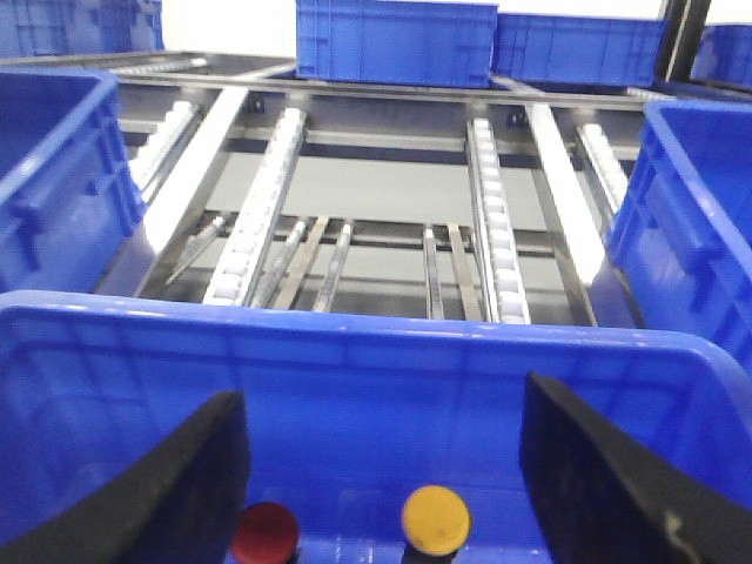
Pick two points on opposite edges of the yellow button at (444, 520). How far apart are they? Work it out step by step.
Actual size ≈ 3.9 cm
Edge pixels: (402, 520), (470, 520)
Apparent size = 470 - 402 = 68 px
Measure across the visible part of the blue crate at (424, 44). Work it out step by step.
Actual size ≈ 42.6 cm
Edge pixels: (297, 38), (491, 46)
Apparent size = sqrt((491 - 297)^2 + (46 - 38)^2) = 194 px
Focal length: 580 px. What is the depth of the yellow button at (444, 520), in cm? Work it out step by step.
Depth = focal length * actual size / apparent size = 580 * 3.9 / 68 = 33.3 cm
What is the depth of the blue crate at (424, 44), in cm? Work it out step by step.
Depth = focal length * actual size / apparent size = 580 * 42.6 / 194 = 127.4 cm
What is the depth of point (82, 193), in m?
0.534
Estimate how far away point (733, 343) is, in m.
0.406
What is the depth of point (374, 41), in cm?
127.2
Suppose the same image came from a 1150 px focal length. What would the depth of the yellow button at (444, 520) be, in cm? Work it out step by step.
Depth = focal length * actual size / apparent size = 1150 * 3.9 / 68 = 66.0 cm
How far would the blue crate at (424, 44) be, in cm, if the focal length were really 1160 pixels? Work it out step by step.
Depth = focal length * actual size / apparent size = 1160 * 42.6 / 194 = 254.7 cm
